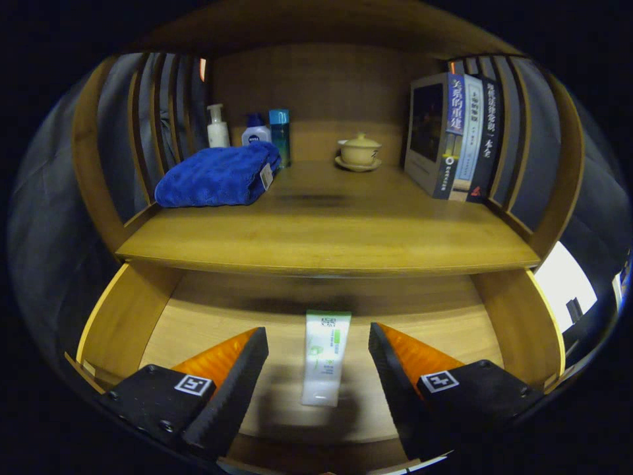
Could you work out the distance between the folded blue towel near 217,176 and the tube near 326,357? No need to be exact. 11 in
What distance separates the folded blue towel near 217,176 from the camera? No need to be exact. 10 in
camera to the lidded cup near 359,152 distance pls
No need to be exact. 14 in
Find the distance between the table near 326,231 and the lidded cup near 359,152. No need to be exact. 9 in
Can you estimate how far pixel 225,269 is from pixel 475,143? No need to be exact. 15 in
Which sits closer to the camera, the tube near 326,357 or pixel 275,192, in this frame? The tube near 326,357
